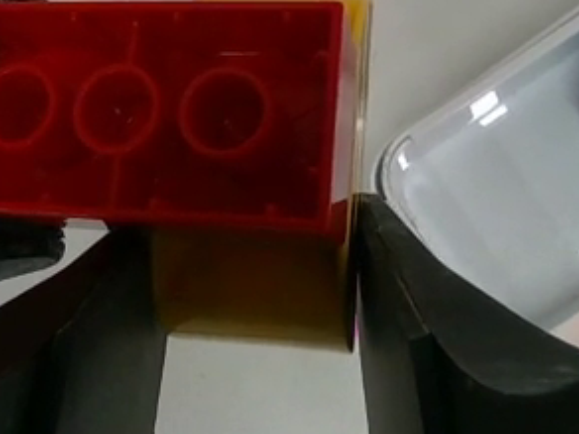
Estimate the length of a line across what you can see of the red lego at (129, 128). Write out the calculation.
Real size: about 3.1 cm
Edge pixels: (122, 220), (139, 2)
Size in pixels = sqrt((139 - 122)^2 + (220 - 2)^2) = 219 px
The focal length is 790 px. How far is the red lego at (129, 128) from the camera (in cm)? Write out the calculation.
Distance from the camera = focal length * real size / size in pixels = 790 * 3.1 / 219 = 11.2 cm
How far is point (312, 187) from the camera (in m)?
0.105
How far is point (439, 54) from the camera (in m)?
0.327
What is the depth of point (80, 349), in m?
0.082
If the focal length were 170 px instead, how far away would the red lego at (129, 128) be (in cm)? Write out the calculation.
Distance from the camera = focal length * real size / size in pixels = 170 * 3.1 / 219 = 2.4 cm
